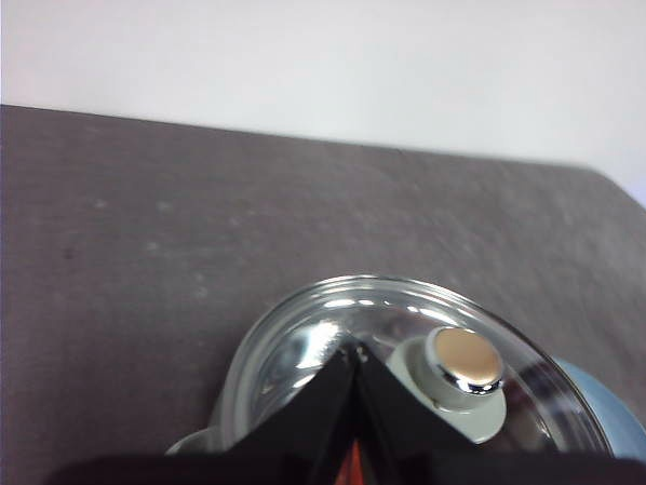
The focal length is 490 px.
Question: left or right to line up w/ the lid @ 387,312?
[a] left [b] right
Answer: b

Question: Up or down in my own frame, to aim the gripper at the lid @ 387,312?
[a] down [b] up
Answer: a

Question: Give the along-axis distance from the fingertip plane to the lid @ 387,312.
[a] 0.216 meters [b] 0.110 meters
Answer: a

